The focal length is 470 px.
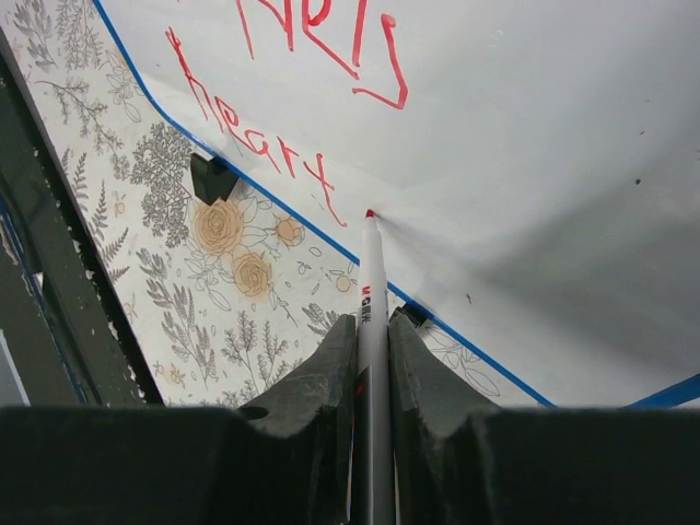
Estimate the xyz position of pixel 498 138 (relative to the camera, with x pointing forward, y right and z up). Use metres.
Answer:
(0.114, 0.036, 0.030)

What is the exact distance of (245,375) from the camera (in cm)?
30.4

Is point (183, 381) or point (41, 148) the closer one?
point (183, 381)

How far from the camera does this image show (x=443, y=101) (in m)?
0.118

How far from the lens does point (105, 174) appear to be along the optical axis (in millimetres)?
356

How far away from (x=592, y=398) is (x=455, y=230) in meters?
0.082

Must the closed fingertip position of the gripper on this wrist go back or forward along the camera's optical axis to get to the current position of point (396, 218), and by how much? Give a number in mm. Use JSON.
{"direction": "forward", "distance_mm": 32}

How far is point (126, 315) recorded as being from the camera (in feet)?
1.164

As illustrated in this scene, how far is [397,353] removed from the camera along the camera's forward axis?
0.359 feet

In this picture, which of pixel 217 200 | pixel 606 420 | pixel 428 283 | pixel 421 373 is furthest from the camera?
pixel 217 200

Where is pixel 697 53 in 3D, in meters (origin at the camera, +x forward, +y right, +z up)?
(0.070, 0.054, 0.032)

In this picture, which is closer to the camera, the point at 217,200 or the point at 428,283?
the point at 428,283

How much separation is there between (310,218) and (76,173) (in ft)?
0.755

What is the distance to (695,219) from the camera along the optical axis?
0.292 feet

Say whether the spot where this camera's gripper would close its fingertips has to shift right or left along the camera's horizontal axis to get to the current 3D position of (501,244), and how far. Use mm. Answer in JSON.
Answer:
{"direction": "right", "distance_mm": 39}

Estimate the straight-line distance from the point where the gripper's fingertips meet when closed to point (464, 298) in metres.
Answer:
0.053

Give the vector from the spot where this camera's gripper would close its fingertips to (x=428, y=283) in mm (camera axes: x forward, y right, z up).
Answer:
(52, 26, 11)

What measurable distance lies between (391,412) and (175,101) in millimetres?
221

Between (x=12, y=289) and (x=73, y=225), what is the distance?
8.9cm

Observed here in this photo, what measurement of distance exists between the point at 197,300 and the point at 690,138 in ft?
0.963

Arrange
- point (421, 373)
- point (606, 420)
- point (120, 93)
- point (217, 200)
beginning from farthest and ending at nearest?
point (120, 93), point (217, 200), point (421, 373), point (606, 420)

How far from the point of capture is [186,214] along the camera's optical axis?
0.322 meters

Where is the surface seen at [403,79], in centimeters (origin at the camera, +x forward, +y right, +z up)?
(12.4, 1.4, 4.8)

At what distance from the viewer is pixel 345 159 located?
0.578ft

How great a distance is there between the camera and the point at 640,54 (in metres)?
0.076

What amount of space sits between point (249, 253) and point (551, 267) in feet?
0.674

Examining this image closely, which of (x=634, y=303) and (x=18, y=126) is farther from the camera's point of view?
(x=18, y=126)
